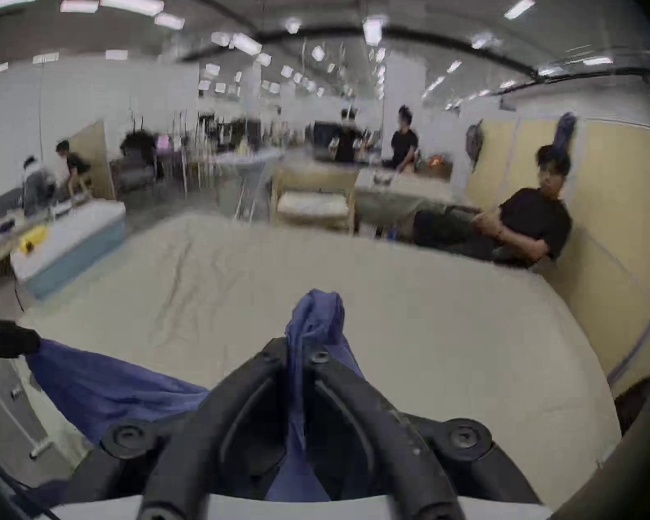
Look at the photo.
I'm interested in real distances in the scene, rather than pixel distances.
line length the spot at [158, 145] to the spot at [242, 55]: 4.62 meters
the spot at [440, 289] depth: 0.74 meters
closest to lens, the spot at [320, 235] or the spot at [242, 55]: the spot at [320, 235]
distance from camera to the spot at [133, 79]: 2.67 meters
